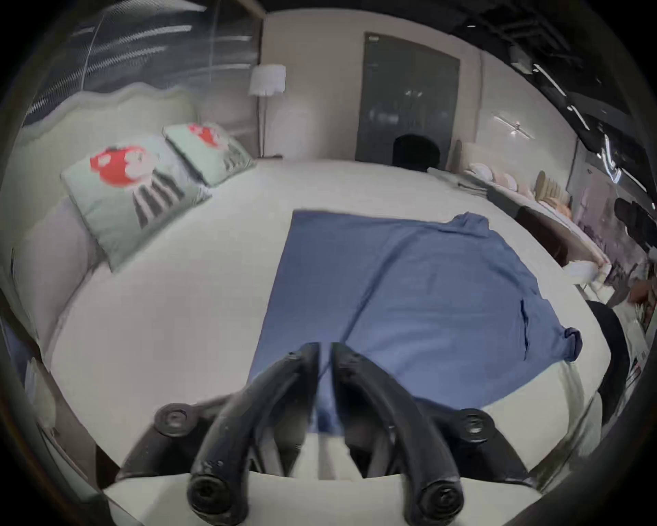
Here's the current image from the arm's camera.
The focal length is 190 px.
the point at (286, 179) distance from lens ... 73 cm.
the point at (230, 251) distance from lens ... 35 cm.
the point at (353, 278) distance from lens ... 31 cm.
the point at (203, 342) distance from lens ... 20 cm.
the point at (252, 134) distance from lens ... 200 cm.
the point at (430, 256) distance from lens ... 36 cm.
